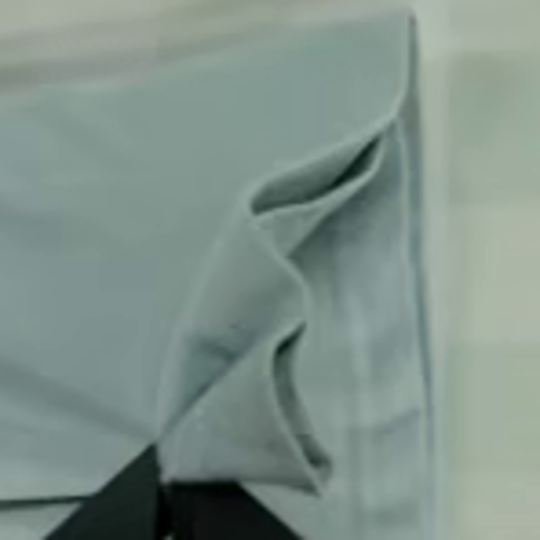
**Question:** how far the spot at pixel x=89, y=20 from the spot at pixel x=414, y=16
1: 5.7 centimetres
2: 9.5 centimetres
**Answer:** 2

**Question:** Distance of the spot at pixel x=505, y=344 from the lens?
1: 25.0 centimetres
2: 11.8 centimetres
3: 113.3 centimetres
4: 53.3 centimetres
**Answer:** 1

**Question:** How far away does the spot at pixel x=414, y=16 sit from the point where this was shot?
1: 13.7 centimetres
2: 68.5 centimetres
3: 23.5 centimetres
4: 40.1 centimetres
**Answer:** 3

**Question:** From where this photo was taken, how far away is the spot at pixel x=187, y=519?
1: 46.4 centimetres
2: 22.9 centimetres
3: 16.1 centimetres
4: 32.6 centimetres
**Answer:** 3

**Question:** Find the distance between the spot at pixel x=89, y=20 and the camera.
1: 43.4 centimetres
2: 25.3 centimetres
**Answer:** 2

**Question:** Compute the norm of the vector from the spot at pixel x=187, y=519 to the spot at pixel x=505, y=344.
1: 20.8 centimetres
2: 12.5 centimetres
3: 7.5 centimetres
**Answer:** 2

